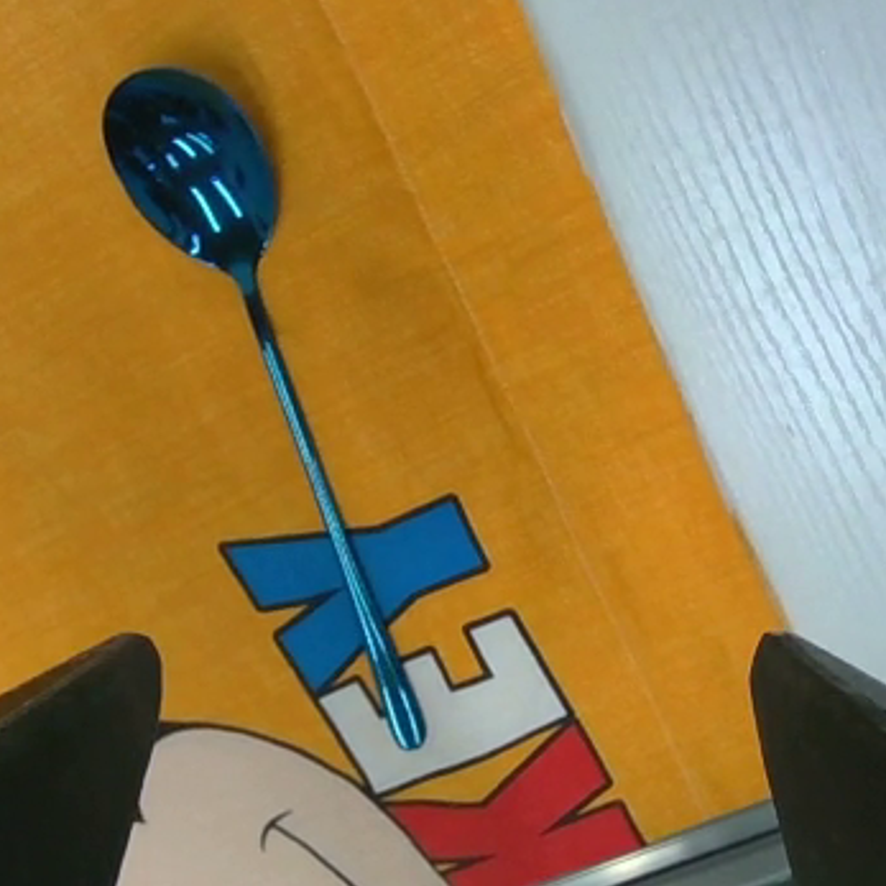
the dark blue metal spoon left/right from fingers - left by 2.6 inches
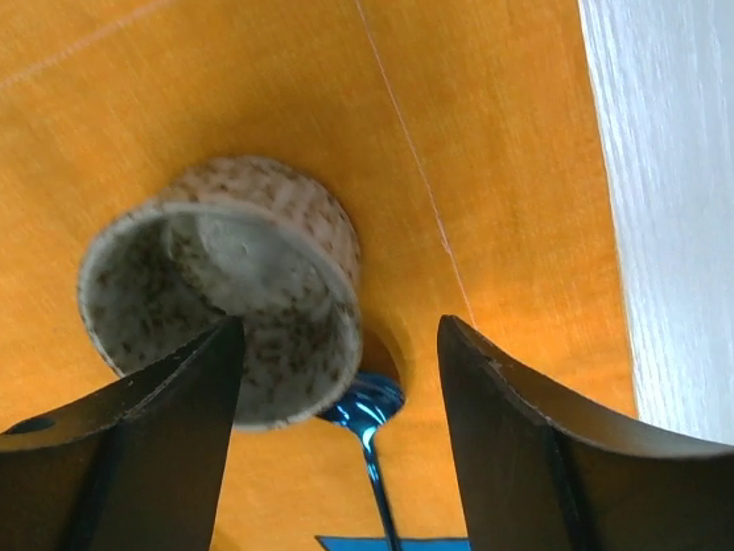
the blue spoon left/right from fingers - right by 0.4 inches
